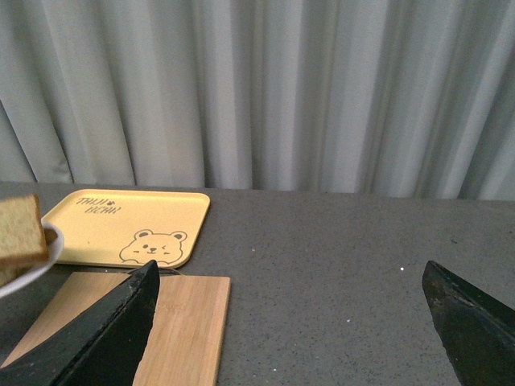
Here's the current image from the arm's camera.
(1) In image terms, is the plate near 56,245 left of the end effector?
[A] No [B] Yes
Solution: B
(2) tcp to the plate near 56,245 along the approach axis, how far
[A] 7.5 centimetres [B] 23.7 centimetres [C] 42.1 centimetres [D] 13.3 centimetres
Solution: B
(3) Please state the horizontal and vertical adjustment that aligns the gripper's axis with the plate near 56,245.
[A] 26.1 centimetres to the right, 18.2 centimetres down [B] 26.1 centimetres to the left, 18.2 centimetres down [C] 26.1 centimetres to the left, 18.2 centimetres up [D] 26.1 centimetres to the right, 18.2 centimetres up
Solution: B
